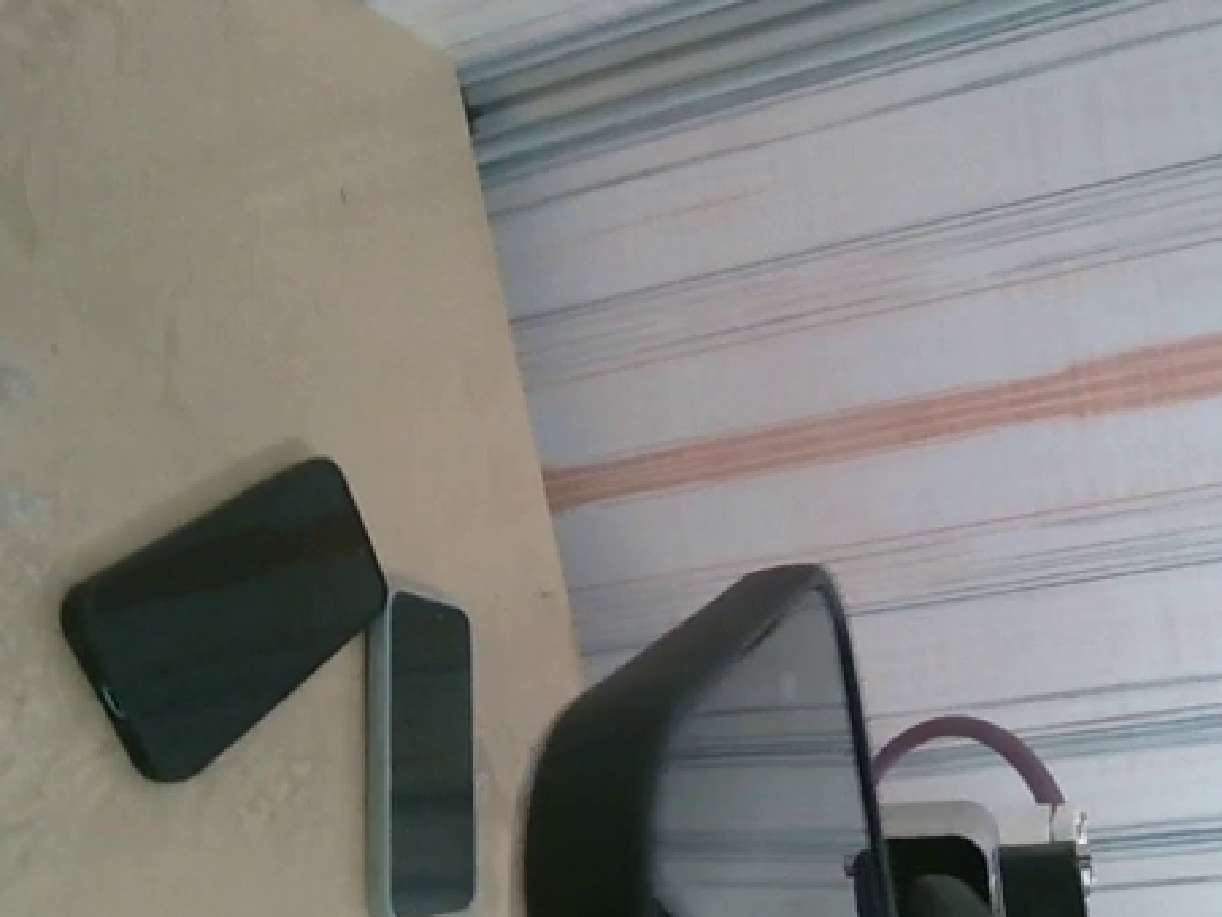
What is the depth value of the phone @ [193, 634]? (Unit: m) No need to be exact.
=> 0.36 meters
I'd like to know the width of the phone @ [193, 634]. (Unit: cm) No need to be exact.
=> 7 centimeters
